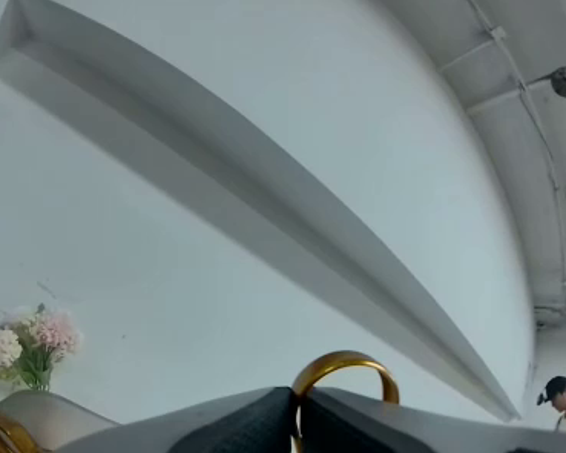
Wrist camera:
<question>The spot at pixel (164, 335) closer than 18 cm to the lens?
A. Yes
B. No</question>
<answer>B.</answer>
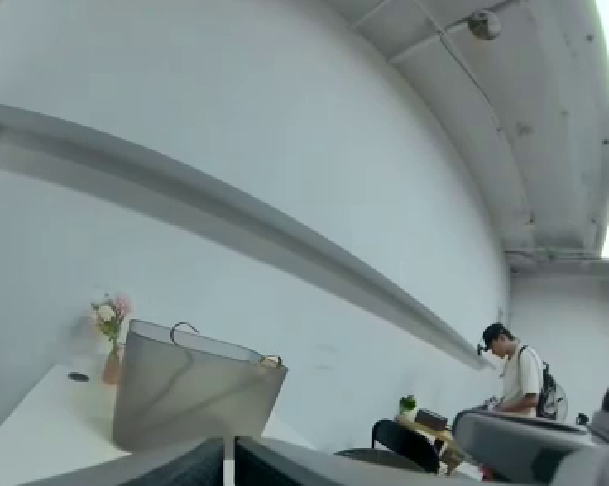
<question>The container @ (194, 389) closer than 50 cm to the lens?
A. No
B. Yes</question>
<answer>B.</answer>
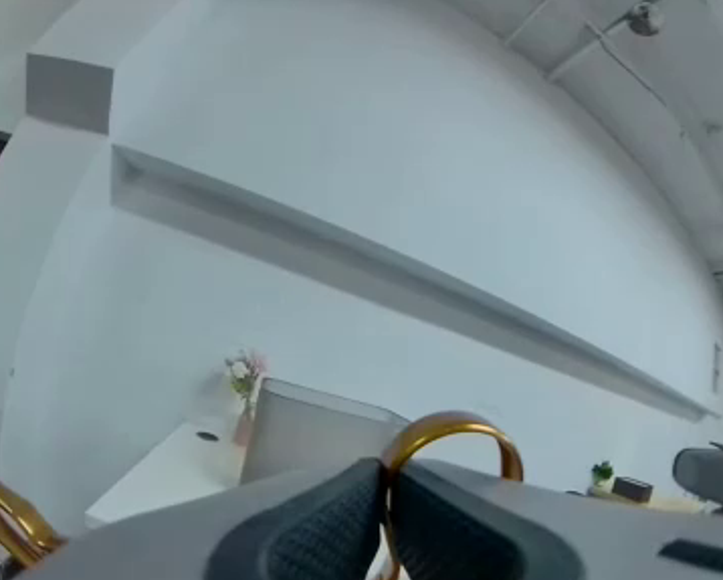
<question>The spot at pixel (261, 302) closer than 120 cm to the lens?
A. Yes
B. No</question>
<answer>A.</answer>
